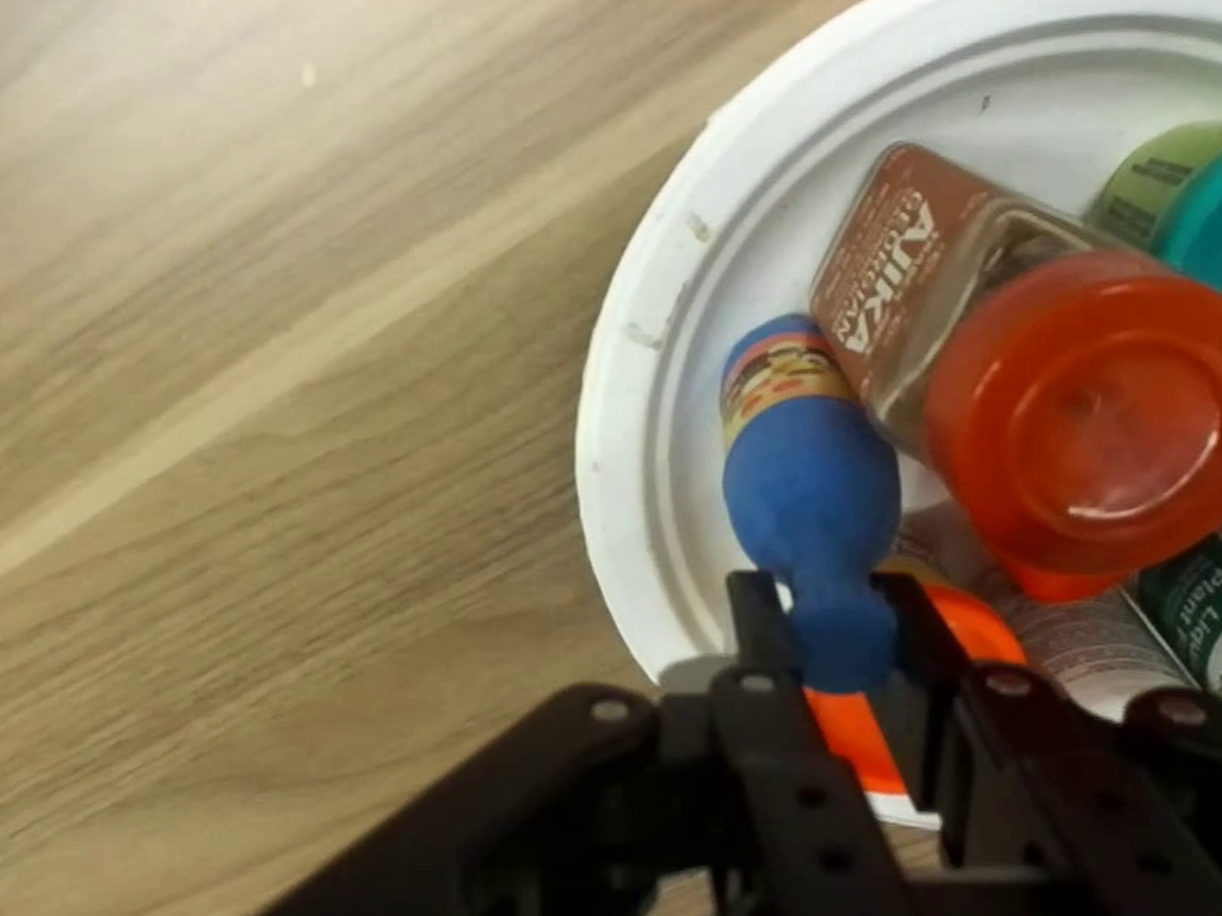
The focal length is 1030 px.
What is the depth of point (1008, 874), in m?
0.10
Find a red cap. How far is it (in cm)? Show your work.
Pixel: (1104, 380)
Edge pixels: (1018, 278), (1193, 542)
Apparent span = √((1193 − 1018)² + (542 − 278)²) = 317 px
Actual span ≈ 4.5 cm
Depth = focal length × actual span ÷ apparent span = 1030 × 4.5 ÷ 317 = 14.6 cm
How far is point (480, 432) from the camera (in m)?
0.26
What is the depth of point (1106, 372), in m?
0.14
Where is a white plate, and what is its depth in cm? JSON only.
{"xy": [1030, 79], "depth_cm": 21.3}
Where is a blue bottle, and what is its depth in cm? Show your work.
Pixel: (811, 490)
Edge pixels: (740, 541), (896, 468)
Apparent span = √((896 − 740)² + (541 − 468)²) = 172 px
Actual span ≈ 3.1 cm
Depth = focal length × actual span ÷ apparent span = 1030 × 3.1 ÷ 172 = 18.6 cm
